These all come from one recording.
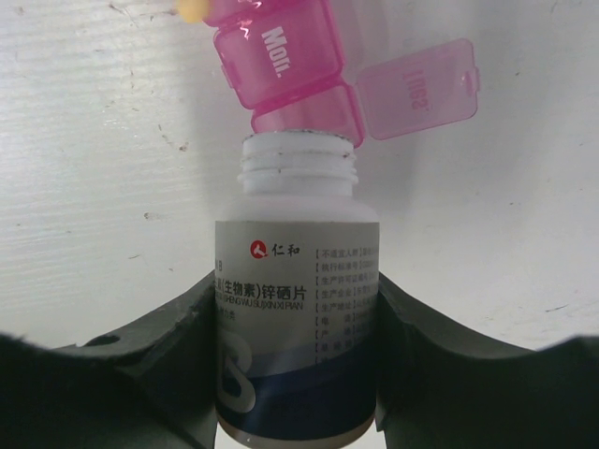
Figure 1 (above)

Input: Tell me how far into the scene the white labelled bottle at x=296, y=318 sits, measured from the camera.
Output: About 9.2 cm.
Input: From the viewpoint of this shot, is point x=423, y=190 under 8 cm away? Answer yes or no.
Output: No.
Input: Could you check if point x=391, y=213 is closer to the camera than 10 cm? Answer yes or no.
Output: No.
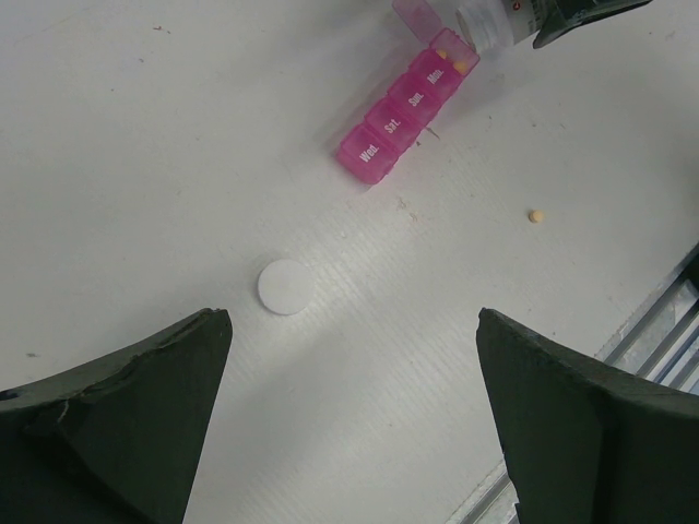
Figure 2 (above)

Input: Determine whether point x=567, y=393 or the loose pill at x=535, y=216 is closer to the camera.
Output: Point x=567, y=393.
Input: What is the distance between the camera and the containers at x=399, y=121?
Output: About 31.5 cm.
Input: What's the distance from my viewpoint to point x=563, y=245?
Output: About 36.2 cm.
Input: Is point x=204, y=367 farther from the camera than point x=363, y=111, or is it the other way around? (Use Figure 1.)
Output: Point x=363, y=111.
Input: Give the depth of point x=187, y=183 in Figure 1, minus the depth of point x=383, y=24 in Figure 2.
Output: -17.5 cm.
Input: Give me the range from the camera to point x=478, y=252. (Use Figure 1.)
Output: About 20.3 cm.
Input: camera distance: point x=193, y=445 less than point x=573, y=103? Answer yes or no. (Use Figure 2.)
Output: Yes.
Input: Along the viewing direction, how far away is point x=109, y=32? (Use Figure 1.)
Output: About 13.5 cm.
